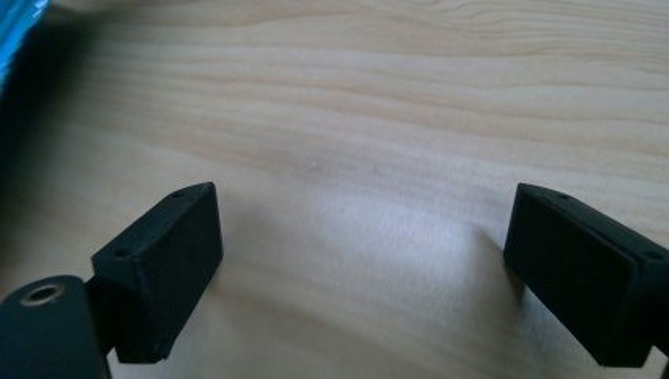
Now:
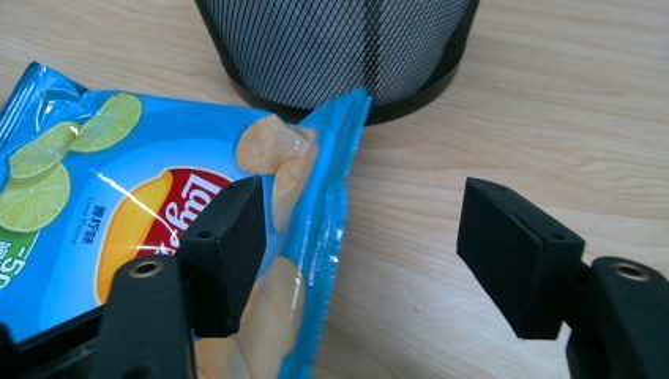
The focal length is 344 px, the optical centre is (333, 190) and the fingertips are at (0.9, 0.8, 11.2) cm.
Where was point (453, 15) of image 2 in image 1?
out of view
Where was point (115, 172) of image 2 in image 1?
out of view
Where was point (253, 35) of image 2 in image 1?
out of view
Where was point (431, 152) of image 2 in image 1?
[243, 4]
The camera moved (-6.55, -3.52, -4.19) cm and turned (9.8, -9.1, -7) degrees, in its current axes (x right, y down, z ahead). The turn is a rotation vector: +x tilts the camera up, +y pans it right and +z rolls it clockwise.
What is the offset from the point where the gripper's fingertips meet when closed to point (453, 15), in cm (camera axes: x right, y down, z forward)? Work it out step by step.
Match in image 1: out of view, so can't triangulate
Depth ≈ 19.7 cm
Right of the camera ≈ 7.0 cm
Down from the camera ≈ -10.2 cm
From the fingertips = (right, down, depth) - fingertips = (7.0, -10.2, 19.7) - (0.9, 0.8, 11.2) = (6.1, -11.0, 8.5) cm
Between the fingers? no
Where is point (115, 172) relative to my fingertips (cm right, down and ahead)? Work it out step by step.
Match in image 1: out of view, so can't triangulate
Depth ≈ 18.0 cm
Right of the camera = (x - centre x) * depth / focal length = (115 - 333) * 18.0 / 344 = -11.4 cm
Down from the camera = (y - centre y) * depth / focal length = (172 - 190) * 18.0 / 344 = -0.9 cm
From the fingertips = (right, down, depth) - fingertips = (-11.4, -0.9, 18.0) - (0.9, 0.8, 11.2) = (-12.3, -1.7, 6.8) cm
Between the fingers? no
